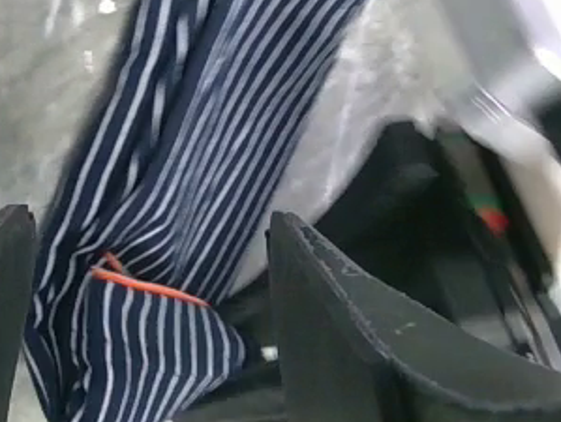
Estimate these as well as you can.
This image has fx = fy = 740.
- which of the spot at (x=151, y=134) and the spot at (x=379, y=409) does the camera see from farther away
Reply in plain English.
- The spot at (x=151, y=134).
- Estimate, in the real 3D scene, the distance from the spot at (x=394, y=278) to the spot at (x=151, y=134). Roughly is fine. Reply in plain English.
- Estimated: 0.09 meters.
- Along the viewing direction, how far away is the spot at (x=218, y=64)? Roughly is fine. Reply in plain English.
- 0.25 meters, roughly.
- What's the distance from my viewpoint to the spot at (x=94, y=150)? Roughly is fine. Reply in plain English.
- It's 0.22 meters away.
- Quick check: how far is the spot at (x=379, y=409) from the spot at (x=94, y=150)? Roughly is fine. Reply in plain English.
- Estimated: 0.17 meters.
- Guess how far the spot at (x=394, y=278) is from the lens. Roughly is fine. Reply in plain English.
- That's 0.21 meters.
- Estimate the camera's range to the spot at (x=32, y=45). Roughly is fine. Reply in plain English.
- Maybe 0.20 meters.
